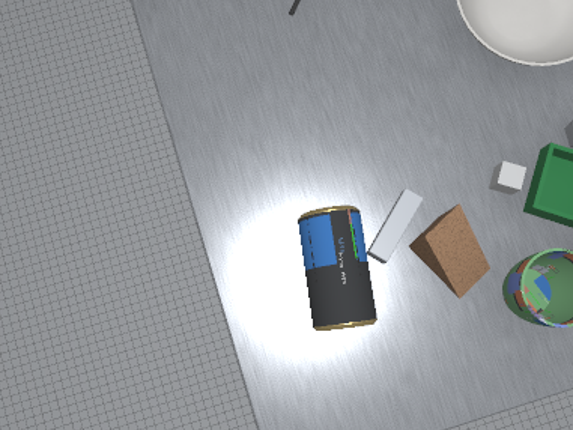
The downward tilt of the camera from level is 79°.
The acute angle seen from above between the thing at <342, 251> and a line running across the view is 82°.
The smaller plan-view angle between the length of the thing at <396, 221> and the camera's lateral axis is 59°.
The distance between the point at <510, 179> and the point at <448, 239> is 0.11 m.
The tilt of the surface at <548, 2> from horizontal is 3°.
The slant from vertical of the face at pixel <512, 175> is 90°.
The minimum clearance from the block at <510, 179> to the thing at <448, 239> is 0.06 m.
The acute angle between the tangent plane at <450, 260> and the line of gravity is 47°.
